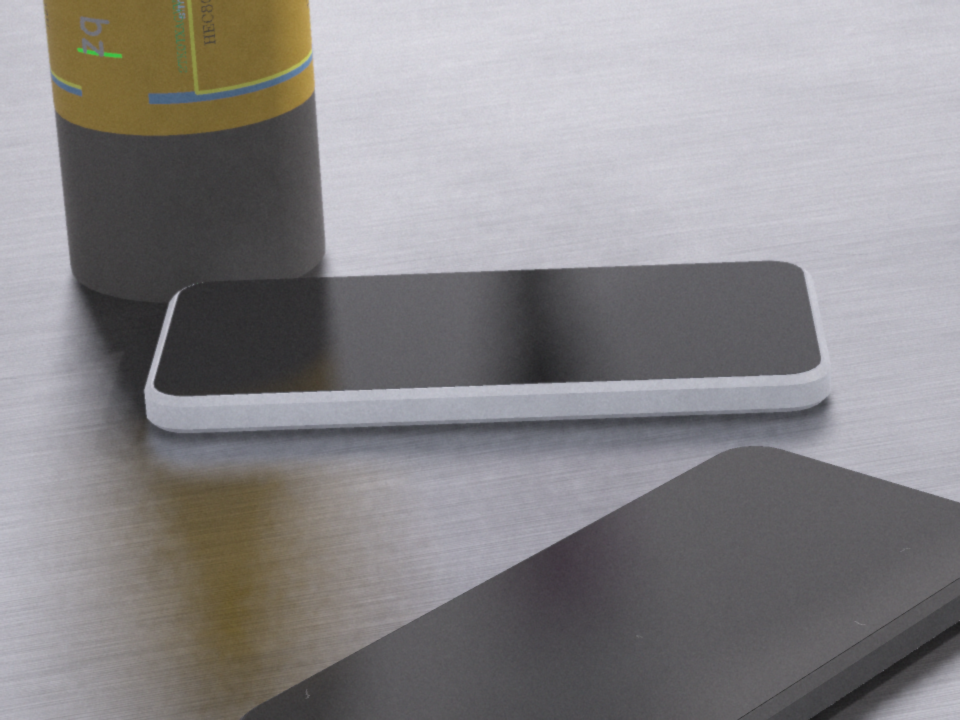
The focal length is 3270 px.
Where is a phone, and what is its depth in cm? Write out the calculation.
Pixel: (489, 347)
Opposite edges: (154, 358), (824, 334)
Apparent size = √((824 - 154)² + (358 - 334)²) = 670 px
Actual size ≈ 14.1 cm
Distance = focal length · actual size / apparent size = 3270 · 14.1 / 670 = 68.8 cm
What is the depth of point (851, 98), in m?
0.85
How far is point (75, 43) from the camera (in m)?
0.73
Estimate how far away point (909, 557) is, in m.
0.59
